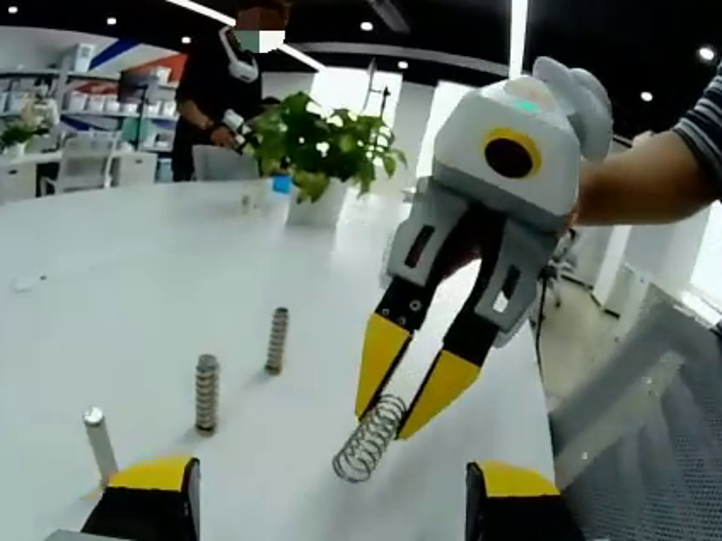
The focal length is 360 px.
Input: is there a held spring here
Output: yes
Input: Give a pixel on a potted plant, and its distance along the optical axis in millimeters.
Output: (x=323, y=154), 822 mm
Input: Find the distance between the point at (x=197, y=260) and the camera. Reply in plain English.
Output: That's 500 mm.
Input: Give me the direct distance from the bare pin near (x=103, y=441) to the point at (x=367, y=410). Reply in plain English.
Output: Around 132 mm.
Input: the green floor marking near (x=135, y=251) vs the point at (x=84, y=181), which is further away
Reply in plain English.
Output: I don't see any green floor marking in this image.
